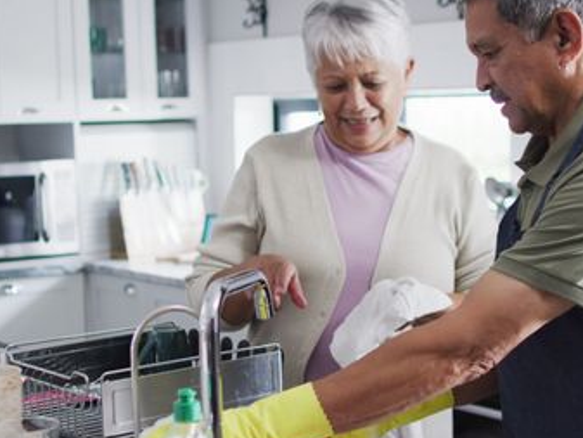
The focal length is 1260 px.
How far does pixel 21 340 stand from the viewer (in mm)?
5228

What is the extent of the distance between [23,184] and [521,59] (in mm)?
3640

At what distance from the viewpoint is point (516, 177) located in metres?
4.13

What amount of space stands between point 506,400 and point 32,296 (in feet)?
11.7

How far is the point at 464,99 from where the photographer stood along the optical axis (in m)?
4.61

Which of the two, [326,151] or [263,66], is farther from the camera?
[263,66]

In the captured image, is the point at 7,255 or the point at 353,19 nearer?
the point at 353,19

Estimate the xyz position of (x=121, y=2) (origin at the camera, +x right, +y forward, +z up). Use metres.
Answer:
(-0.71, 5.32, 0.91)

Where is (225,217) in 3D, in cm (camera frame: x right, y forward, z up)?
(-13, 259, 0)

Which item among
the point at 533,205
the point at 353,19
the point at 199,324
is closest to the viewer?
the point at 199,324

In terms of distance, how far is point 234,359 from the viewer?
2.05 meters

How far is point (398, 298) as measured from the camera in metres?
2.29

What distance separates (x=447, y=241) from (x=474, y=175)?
6.4 inches

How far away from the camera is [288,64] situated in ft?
16.8

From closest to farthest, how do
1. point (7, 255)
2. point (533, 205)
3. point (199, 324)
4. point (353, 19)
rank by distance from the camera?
point (199, 324)
point (533, 205)
point (353, 19)
point (7, 255)

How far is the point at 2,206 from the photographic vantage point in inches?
200

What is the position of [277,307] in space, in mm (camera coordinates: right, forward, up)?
(-25, 2337, -163)

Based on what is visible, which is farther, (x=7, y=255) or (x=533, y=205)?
(x=7, y=255)

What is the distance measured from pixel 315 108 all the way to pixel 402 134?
2648 millimetres

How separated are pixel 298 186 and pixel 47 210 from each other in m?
2.83

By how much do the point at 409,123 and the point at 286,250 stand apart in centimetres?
241

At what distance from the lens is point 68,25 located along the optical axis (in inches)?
204

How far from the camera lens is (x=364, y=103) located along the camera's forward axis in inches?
98.0
